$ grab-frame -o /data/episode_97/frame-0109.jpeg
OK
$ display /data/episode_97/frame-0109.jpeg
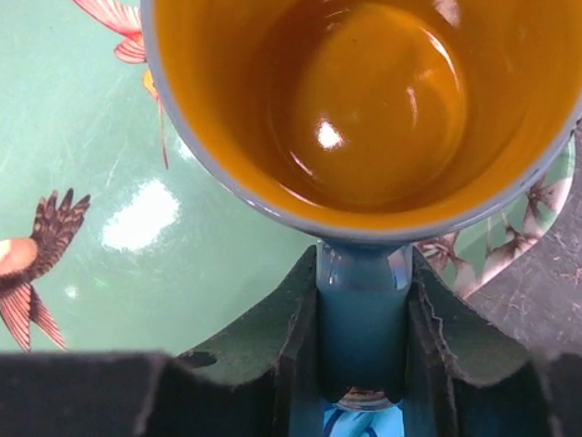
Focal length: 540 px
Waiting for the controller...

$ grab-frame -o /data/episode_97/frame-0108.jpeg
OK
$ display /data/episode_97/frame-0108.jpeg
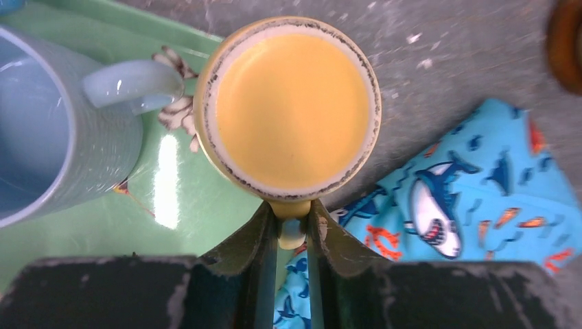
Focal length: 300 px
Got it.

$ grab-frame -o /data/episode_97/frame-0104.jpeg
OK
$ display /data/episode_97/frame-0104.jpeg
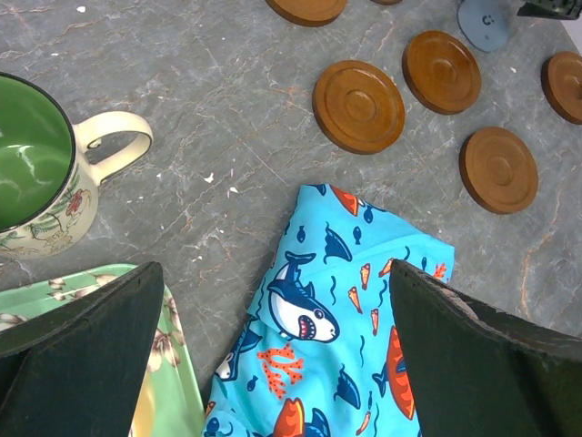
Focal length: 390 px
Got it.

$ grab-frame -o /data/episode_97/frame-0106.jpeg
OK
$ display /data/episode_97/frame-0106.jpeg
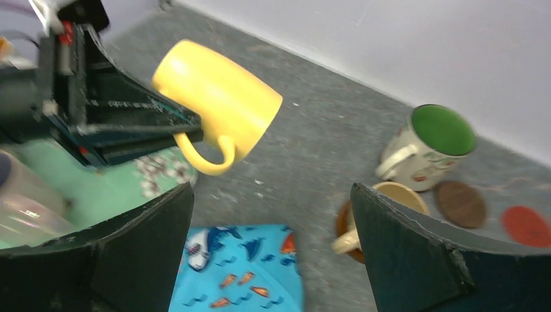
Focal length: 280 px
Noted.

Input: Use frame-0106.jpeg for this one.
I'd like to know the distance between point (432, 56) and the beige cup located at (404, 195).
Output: ~33.3 cm
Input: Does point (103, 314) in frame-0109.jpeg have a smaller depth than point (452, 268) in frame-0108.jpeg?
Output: no
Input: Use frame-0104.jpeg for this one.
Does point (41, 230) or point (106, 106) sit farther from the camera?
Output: point (106, 106)
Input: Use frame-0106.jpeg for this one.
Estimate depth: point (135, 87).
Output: ~21.9 cm
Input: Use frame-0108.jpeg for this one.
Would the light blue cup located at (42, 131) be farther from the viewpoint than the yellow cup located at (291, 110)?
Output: yes
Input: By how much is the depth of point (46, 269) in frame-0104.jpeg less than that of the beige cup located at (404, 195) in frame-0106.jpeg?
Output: 7.7 cm
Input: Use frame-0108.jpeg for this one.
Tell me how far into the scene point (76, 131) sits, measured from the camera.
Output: ~12.5 cm
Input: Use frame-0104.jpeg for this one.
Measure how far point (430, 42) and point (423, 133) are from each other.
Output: ~12.1 cm
